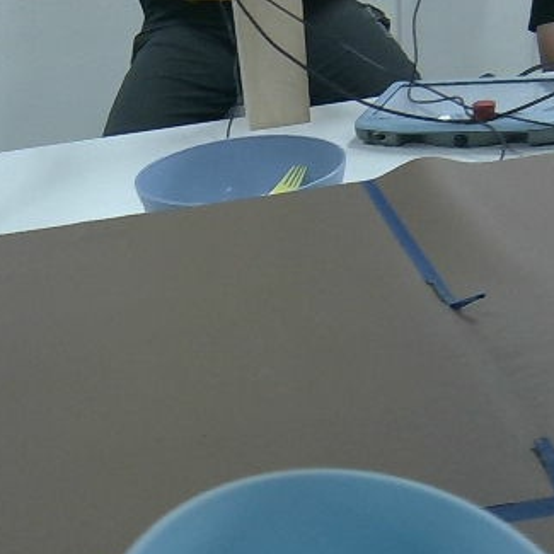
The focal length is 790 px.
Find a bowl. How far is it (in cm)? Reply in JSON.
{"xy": [232, 167], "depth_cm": 80.3}
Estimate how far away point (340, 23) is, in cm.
137.5
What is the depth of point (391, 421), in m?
0.368
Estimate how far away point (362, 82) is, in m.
1.303
